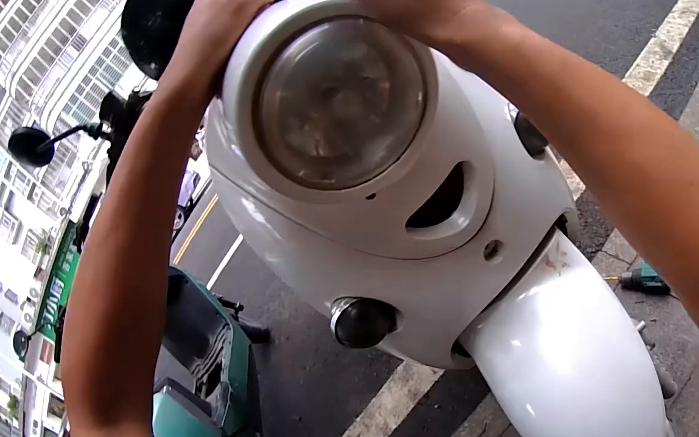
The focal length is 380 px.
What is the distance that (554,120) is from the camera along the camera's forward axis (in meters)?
0.176

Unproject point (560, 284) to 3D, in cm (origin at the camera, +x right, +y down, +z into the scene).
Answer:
(22.8, 7.0, 35.8)

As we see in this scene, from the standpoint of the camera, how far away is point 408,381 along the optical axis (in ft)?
3.444

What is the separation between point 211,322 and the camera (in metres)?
1.464

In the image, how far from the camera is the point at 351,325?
1.269 ft

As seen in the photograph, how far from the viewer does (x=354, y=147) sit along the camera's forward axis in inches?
11.39

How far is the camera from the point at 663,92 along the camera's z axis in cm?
90.1

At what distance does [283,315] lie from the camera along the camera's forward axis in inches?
72.40

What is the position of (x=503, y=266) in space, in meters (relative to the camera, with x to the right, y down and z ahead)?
(0.154, 0.048, 0.352)

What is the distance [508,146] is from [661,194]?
203 mm

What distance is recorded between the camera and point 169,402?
2.980ft

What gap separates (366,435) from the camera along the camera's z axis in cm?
103.9

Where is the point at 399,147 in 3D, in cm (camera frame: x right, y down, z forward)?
(3.9, -5.7, 29.5)

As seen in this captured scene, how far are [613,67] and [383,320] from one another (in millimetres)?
1446
